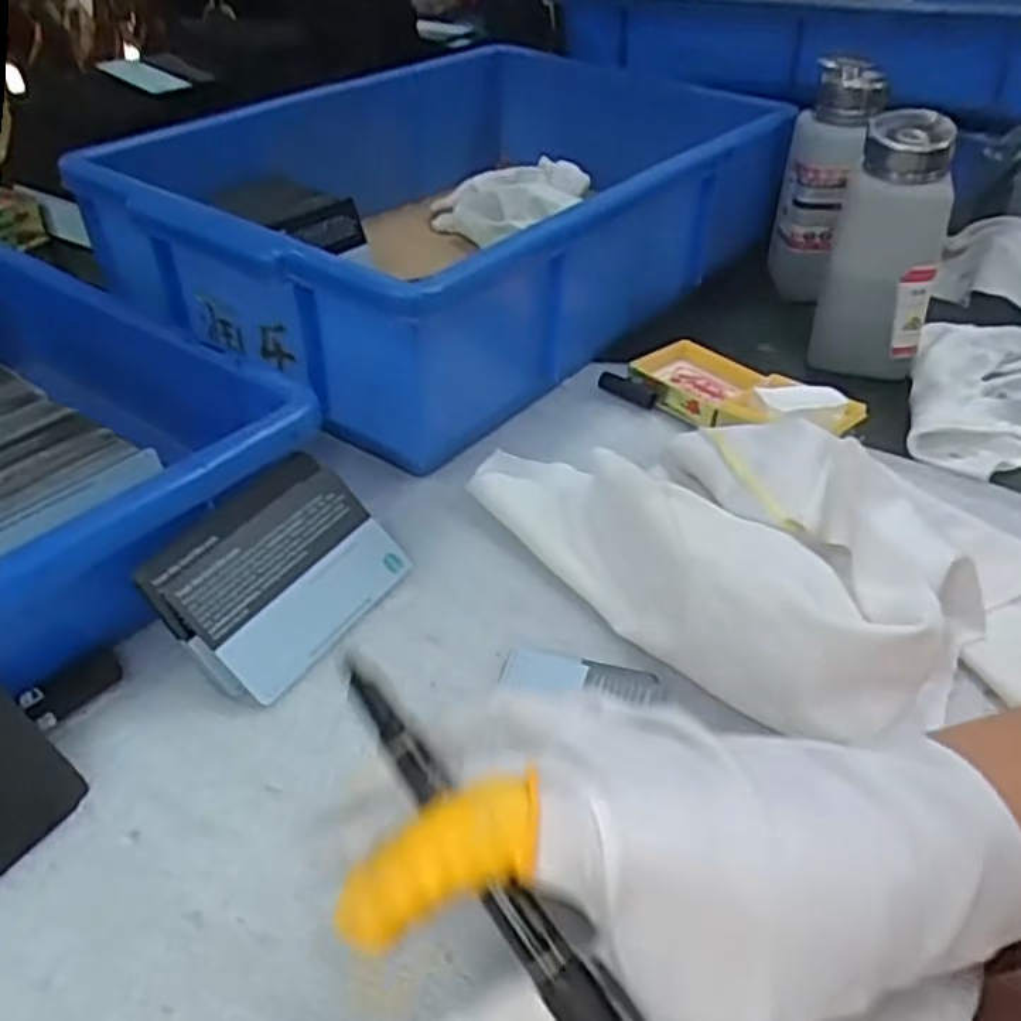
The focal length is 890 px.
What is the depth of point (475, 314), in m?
0.490
